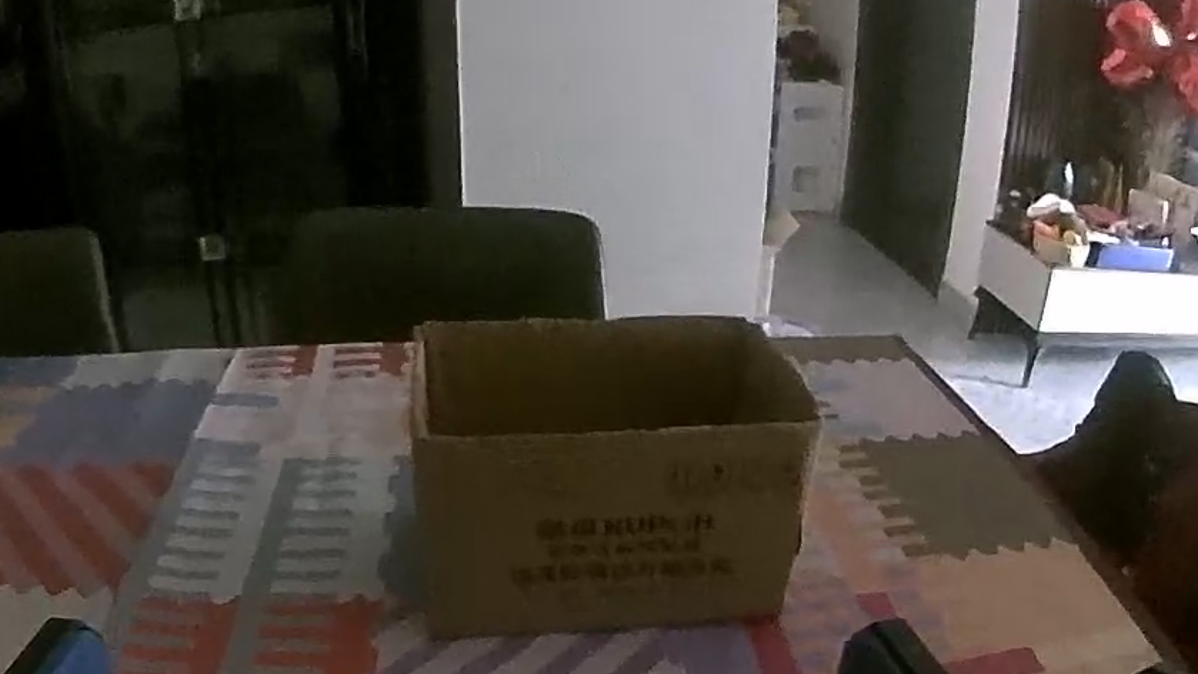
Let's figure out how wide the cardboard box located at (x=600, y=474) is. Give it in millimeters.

226

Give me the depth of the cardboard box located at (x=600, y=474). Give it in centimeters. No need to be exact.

48

